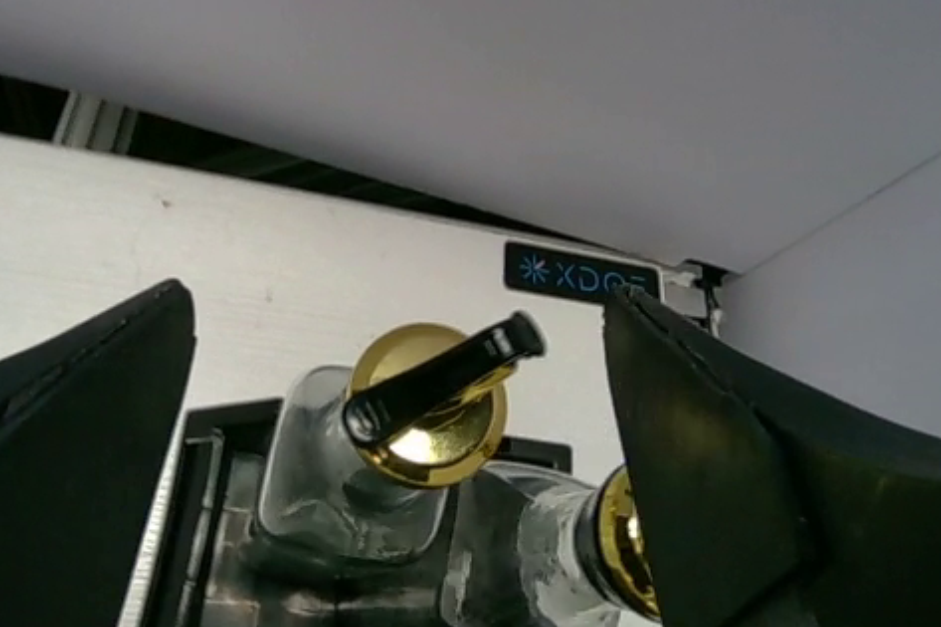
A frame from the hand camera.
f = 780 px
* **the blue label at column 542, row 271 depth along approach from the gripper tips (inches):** 8.2
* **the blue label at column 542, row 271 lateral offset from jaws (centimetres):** right by 7.7
